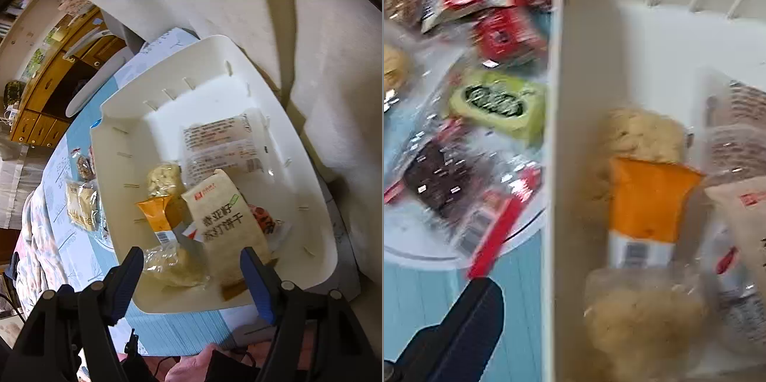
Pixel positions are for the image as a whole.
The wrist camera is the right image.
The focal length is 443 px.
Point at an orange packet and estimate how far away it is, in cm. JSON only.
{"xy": [647, 211], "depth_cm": 24.6}
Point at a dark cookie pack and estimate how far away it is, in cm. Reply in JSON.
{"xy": [440, 175], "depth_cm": 26.2}
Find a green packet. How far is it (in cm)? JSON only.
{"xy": [499, 104], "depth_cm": 28.5}
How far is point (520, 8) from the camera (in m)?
0.302
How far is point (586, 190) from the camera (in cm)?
27.6
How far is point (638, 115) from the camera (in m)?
0.294
